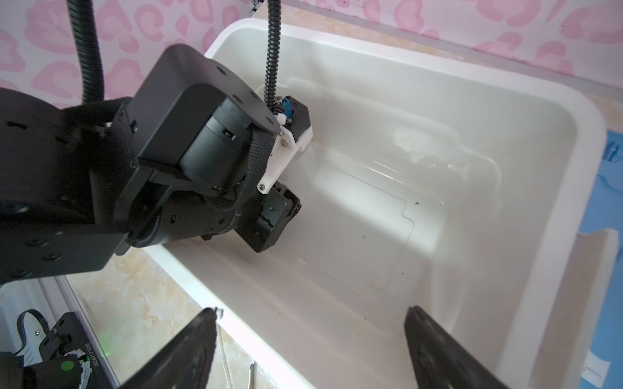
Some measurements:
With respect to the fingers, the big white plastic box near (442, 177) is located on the right.
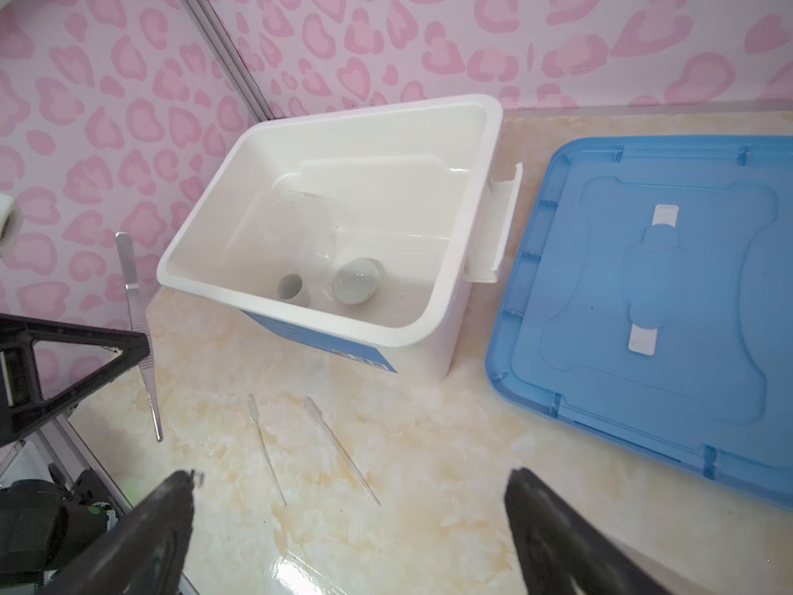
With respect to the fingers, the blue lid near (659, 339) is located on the right.
